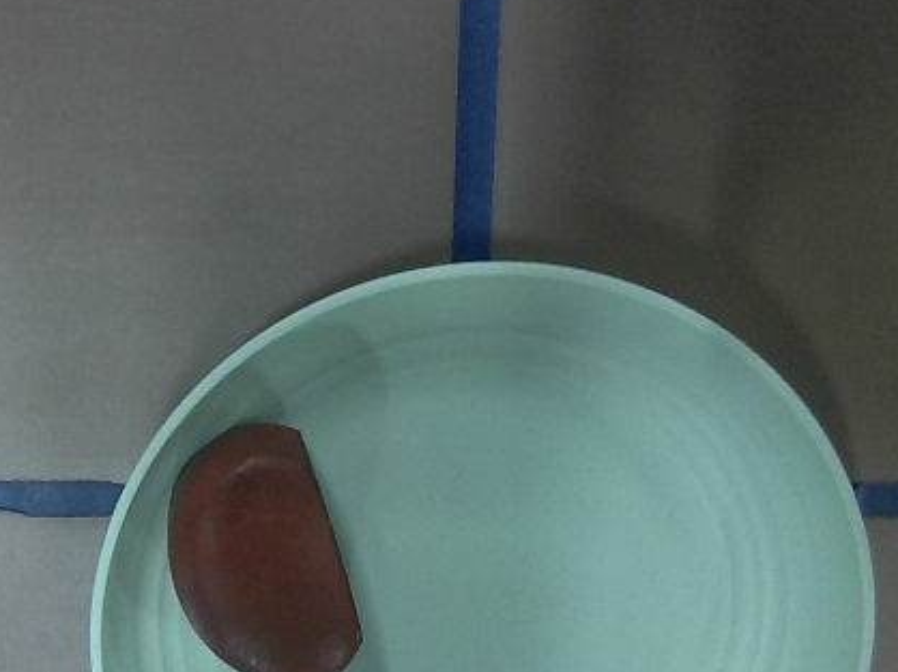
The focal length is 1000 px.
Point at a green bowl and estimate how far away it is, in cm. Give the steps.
Pixel: (613, 578)
Edges: (91, 612), (875, 612)
Span in pixels = 875 - 91 = 784 px
Actual span ≈ 19.7 cm
Distance from the camera = focal length × actual span / span in pixels = 1000 × 19.7 / 784 = 25.1 cm
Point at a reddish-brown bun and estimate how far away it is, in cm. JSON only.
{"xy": [263, 587], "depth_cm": 23.1}
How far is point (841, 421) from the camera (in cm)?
26.5
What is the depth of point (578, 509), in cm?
26.6
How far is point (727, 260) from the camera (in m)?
0.254
